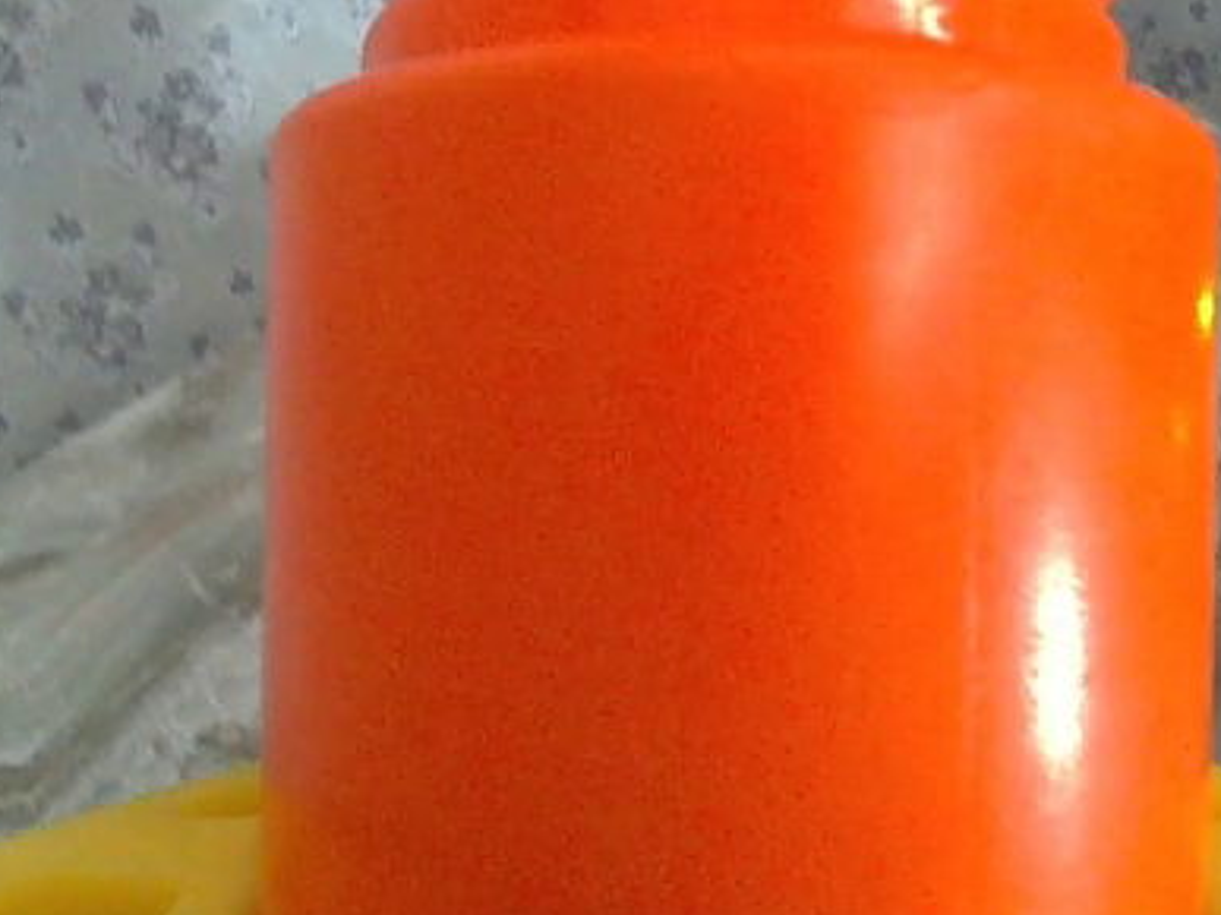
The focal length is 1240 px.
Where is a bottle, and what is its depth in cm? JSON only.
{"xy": [733, 481], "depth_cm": 5.1}
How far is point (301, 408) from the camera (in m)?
0.060
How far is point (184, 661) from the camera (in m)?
0.433
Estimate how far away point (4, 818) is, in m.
0.392
